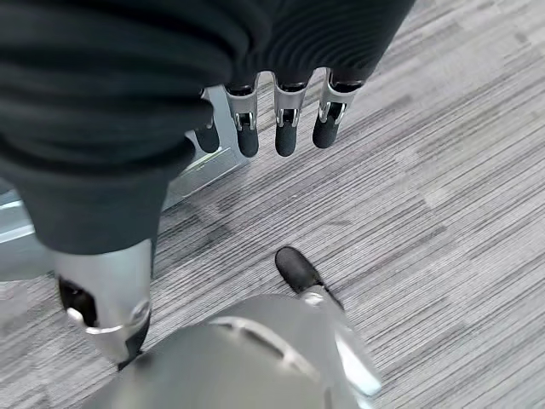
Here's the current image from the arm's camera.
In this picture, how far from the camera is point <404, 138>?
57.1 cm.
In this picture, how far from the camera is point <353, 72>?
8.8 cm.
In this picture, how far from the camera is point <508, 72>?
57.9 cm.
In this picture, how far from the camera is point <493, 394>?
50.6 cm.
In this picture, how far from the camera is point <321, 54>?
7.7 cm.
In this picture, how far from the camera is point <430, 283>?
53.4 cm.
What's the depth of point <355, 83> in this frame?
10.1 cm.
